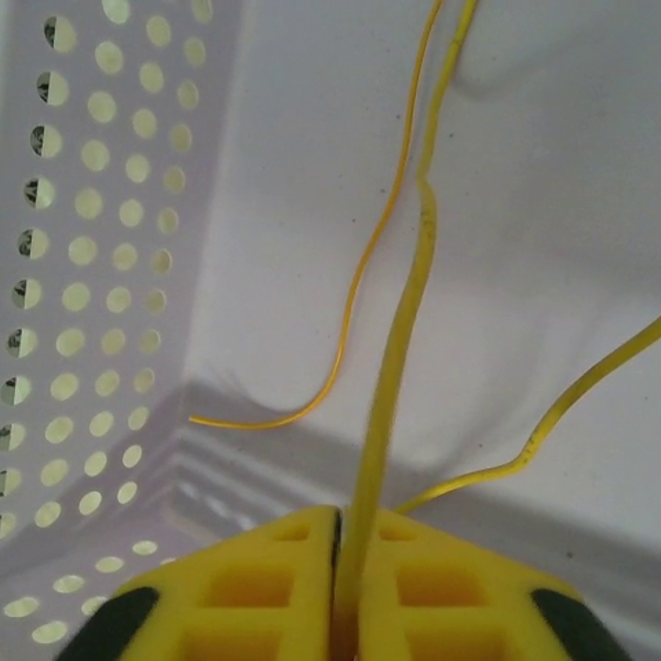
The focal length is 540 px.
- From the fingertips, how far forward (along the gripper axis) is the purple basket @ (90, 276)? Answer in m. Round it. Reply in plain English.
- The purple basket @ (90, 276) lies ahead of the gripper tips, along the gripper axis, by 0.09 m.
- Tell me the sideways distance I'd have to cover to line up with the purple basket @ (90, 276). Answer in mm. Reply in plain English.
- The lateral move that lines the hand up with the purple basket @ (90, 276) is 80 mm left.
